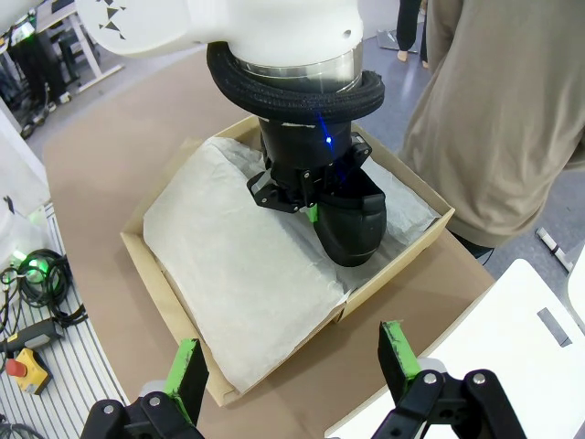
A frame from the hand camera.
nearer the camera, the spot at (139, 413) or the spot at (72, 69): The spot at (139, 413).
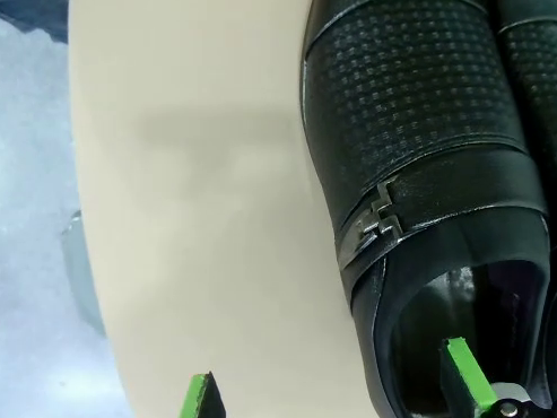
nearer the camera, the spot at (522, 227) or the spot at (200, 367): The spot at (522, 227).
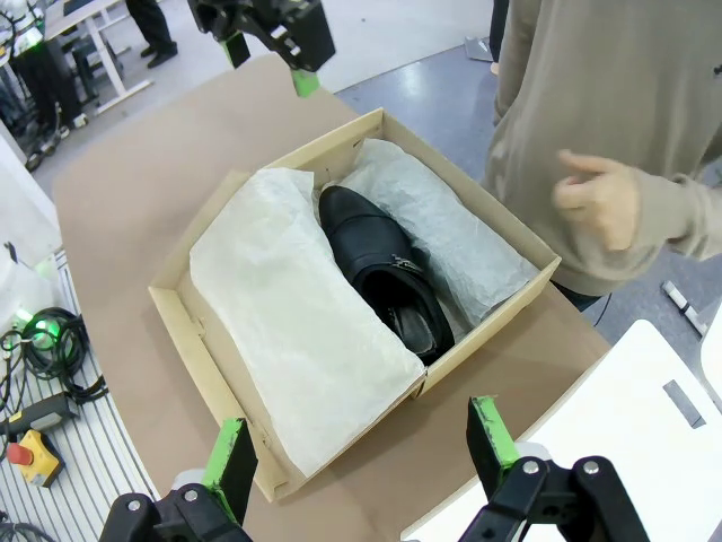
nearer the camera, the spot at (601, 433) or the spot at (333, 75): The spot at (601, 433).
